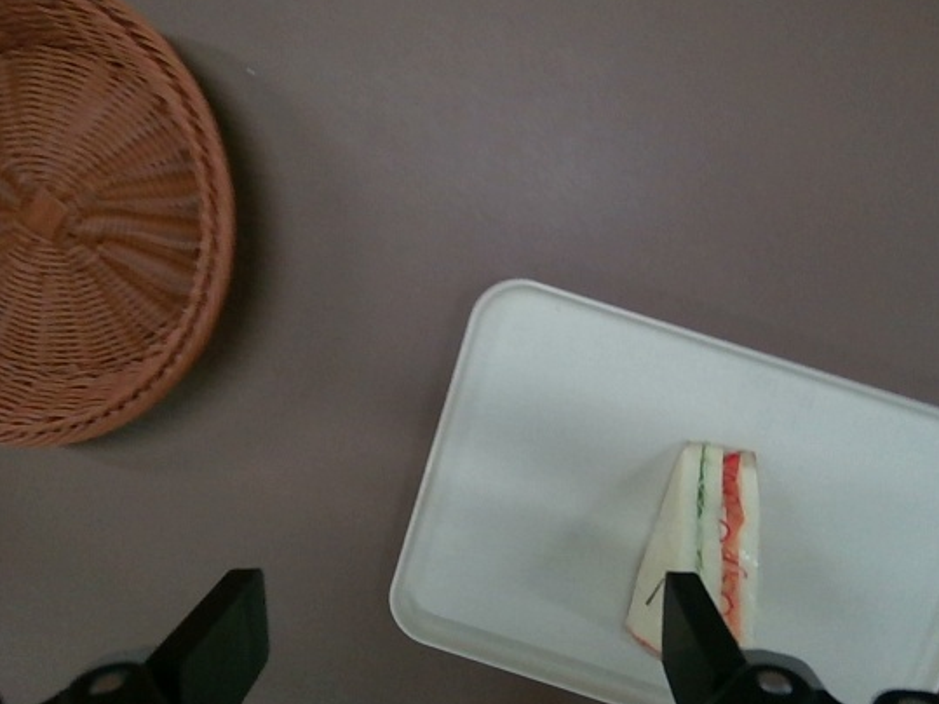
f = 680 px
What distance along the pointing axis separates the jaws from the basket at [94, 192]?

approx. 30.2 centimeters

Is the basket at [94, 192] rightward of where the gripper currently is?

no

